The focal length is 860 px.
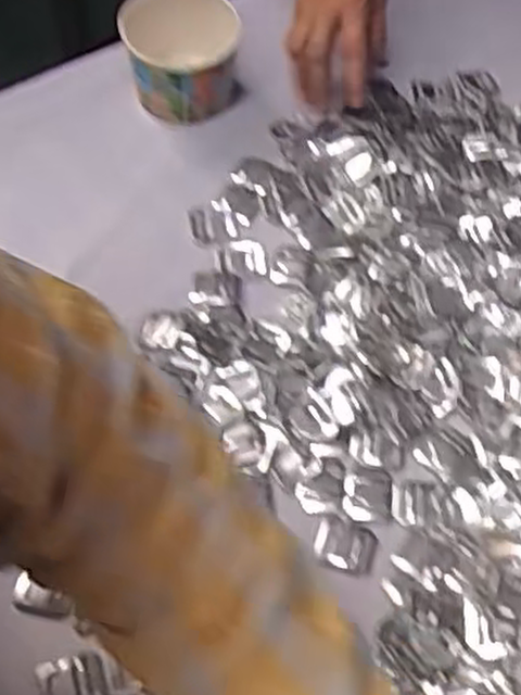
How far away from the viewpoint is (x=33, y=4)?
1.631 m

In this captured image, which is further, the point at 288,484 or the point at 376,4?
the point at 376,4

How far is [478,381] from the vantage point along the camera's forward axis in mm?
584

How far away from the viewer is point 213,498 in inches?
14.86

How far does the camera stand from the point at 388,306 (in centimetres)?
60.3

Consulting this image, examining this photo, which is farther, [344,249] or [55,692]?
[344,249]

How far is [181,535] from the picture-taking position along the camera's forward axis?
1.190 ft

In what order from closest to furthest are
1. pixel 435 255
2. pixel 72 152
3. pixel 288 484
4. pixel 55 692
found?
pixel 55 692, pixel 288 484, pixel 435 255, pixel 72 152

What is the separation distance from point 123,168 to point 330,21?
20.0 centimetres

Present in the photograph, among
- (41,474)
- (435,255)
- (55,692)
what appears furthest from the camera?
(435,255)

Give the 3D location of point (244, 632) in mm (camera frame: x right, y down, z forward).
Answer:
(-6, 114, 358)

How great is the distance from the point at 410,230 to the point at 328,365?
0.128 m

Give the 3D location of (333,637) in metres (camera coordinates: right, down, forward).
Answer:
(0.031, 0.121, 0.371)

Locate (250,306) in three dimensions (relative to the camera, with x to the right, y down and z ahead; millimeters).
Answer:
(-7, -29, 615)

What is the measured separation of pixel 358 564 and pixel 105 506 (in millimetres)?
229

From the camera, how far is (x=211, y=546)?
36.5 centimetres

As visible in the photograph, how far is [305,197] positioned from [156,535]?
37.1cm

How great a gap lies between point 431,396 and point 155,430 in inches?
10.33

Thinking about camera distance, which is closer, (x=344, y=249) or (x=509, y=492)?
(x=509, y=492)

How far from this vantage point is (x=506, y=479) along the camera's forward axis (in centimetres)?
55.7

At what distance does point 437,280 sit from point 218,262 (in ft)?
0.528

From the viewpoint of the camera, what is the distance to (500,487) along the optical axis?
55.2cm

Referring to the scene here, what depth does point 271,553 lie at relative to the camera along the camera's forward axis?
1.231 feet
